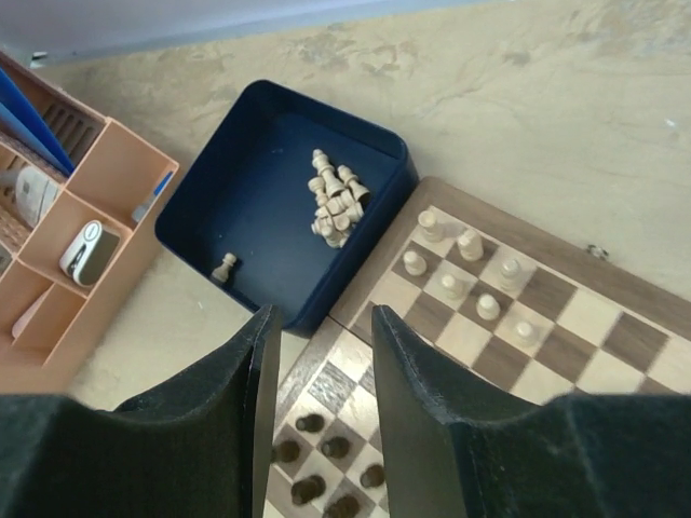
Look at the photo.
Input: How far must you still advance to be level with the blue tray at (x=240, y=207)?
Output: About 264 millimeters.
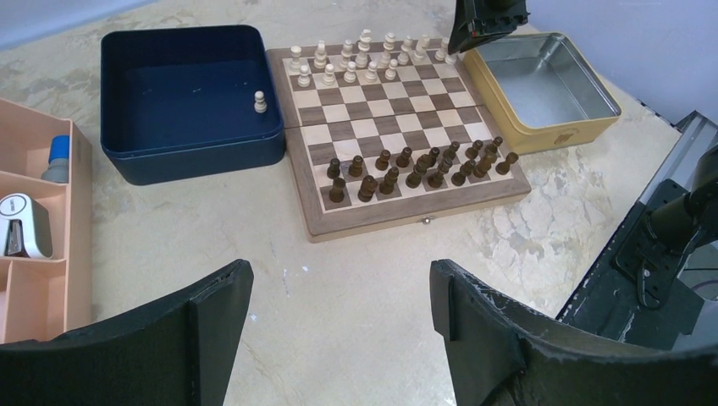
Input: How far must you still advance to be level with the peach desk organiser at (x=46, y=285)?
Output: About 84 millimeters.
